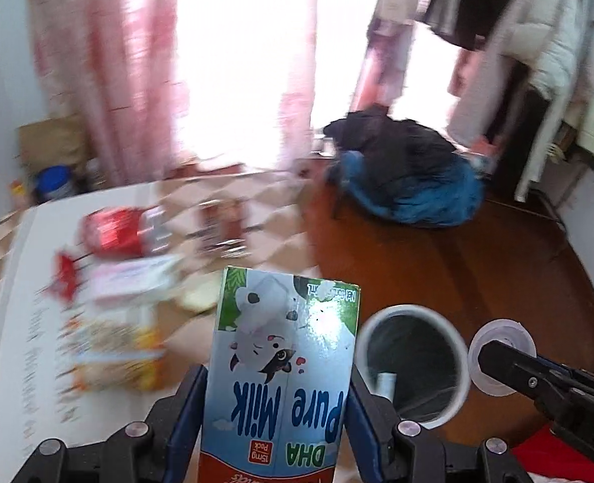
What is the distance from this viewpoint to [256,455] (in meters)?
0.081

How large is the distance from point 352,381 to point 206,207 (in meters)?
0.356

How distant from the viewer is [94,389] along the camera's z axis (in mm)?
248

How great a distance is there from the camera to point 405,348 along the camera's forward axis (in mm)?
644

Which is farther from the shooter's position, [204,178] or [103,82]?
[103,82]

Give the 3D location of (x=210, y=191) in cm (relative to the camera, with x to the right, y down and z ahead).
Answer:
(-13.2, -8.1, 46.5)

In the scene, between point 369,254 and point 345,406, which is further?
point 369,254

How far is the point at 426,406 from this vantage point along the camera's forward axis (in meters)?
0.536

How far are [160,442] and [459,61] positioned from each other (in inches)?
57.83

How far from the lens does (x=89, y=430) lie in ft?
0.715

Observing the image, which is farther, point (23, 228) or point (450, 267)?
point (450, 267)

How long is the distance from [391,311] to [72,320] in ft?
1.754

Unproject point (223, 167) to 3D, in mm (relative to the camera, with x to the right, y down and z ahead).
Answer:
(-291, -304, 1200)

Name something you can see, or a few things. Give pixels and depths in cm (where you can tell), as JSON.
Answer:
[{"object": "red can", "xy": [115, 234], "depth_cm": 32.8}, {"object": "pink box", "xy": [133, 277], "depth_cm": 31.0}, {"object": "bin", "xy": [414, 372], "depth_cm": 63.9}, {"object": "red wrapper", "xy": [68, 275], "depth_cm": 30.4}, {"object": "cup", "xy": [481, 368]}, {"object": "orange snack bag", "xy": [118, 355], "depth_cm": 25.3}]

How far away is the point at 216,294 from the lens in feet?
1.145

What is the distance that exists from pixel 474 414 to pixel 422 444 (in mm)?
919

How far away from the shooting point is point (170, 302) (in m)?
0.333

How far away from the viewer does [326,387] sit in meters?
0.091
